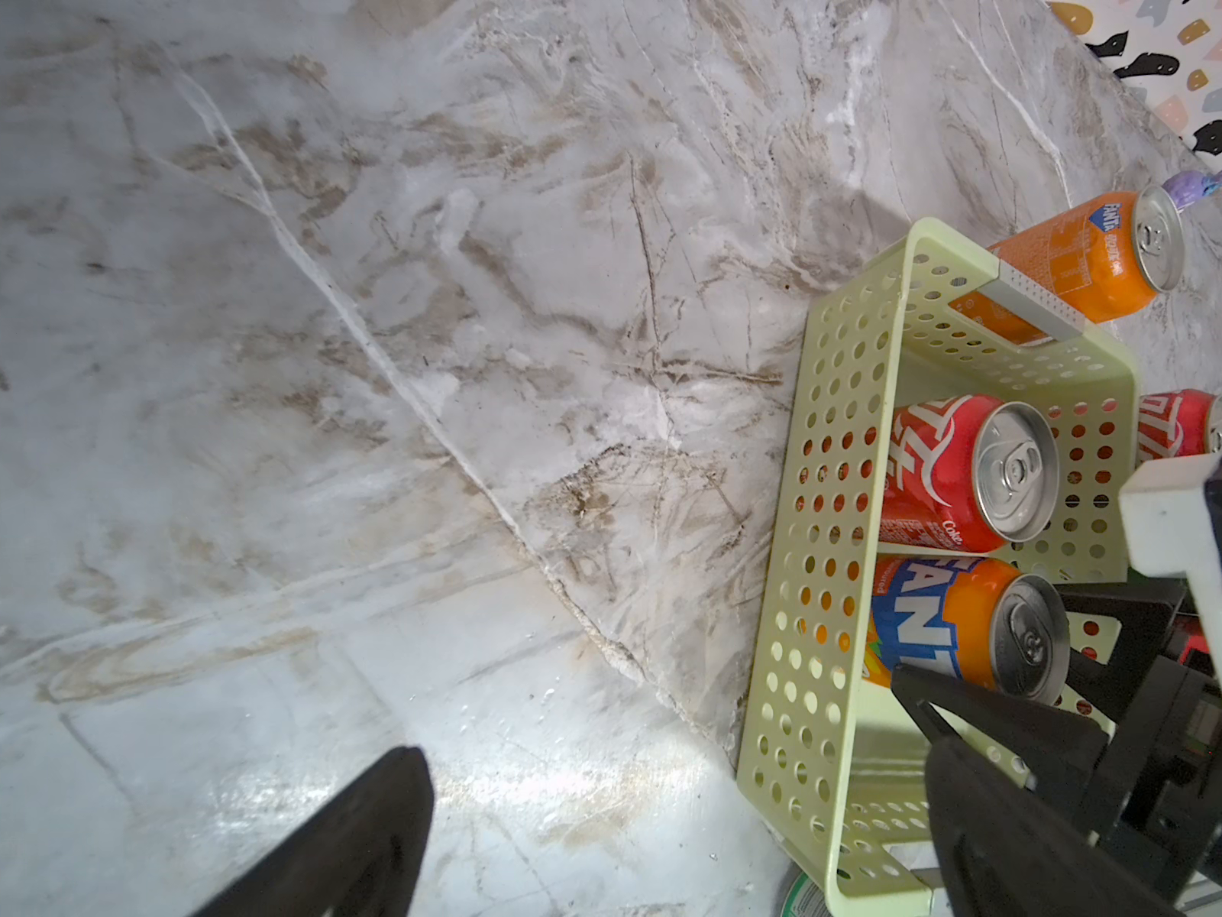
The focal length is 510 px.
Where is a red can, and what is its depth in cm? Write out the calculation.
Position in the image: (972, 453)
Edges: (888, 463), (1057, 482)
Apparent size = √((1057 − 888)² + (482 − 463)²) = 170 px
Real size ≈ 7.0 cm
Distance = focal length × real size / apparent size = 510 × 7.0 / 170 = 21.0 cm
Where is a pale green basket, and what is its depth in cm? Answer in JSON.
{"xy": [830, 775], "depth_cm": 21.8}
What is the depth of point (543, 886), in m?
0.238
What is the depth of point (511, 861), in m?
0.233
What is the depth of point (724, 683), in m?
0.284
